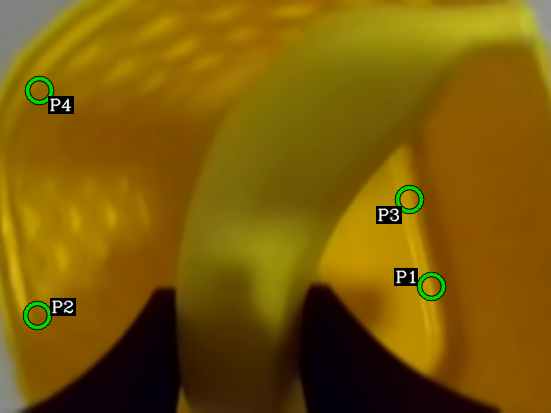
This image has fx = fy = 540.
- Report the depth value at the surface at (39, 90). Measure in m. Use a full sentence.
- The camera is separated from the surface at (39, 90) by 0.18 metres.
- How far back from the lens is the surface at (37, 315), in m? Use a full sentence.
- The z-distance from the camera to the surface at (37, 315) is 0.18 metres.
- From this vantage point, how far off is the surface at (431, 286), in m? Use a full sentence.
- The z-distance from the camera to the surface at (431, 286) is 0.24 metres.
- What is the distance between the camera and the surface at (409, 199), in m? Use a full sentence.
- Relative to the camera, the surface at (409, 199) sits at a depth of 0.24 metres.
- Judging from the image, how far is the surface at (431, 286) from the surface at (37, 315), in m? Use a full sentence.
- The surface at (431, 286) and the surface at (37, 315) are 0.17 metres apart.
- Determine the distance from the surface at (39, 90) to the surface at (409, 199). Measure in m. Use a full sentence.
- The Euclidean distance from the surface at (39, 90) to the surface at (409, 199) measures 0.17 metres.
